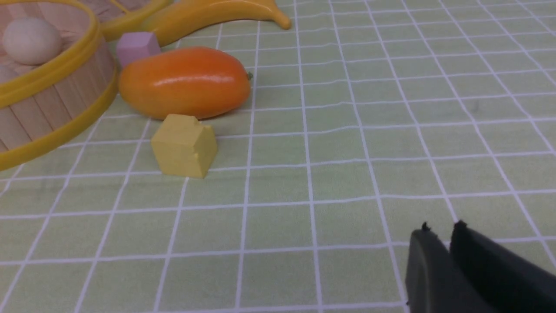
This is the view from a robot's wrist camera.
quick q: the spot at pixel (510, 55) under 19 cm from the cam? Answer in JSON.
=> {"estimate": false}
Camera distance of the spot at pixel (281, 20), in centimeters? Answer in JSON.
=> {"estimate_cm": 48.8}
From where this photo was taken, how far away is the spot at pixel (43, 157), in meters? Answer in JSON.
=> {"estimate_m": 0.343}
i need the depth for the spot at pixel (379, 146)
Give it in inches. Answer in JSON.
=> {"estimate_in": 12.8}
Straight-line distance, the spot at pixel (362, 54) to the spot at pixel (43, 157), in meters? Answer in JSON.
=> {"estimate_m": 0.329}
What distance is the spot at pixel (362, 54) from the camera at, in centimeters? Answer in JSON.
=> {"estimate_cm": 43.5}
